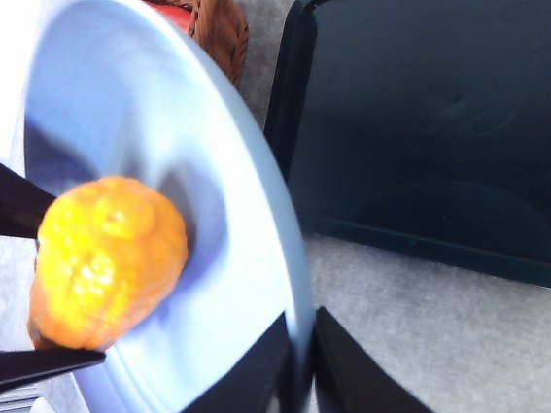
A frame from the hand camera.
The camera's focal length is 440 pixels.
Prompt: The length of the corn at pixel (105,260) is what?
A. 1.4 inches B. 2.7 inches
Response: B

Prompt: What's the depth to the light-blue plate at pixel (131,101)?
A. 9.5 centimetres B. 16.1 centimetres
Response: B

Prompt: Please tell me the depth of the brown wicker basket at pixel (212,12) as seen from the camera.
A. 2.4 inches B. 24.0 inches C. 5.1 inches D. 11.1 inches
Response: D

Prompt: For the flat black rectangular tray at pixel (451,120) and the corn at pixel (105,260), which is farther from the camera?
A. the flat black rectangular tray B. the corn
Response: A

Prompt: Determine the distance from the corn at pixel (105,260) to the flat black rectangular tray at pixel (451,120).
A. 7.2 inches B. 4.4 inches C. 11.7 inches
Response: A

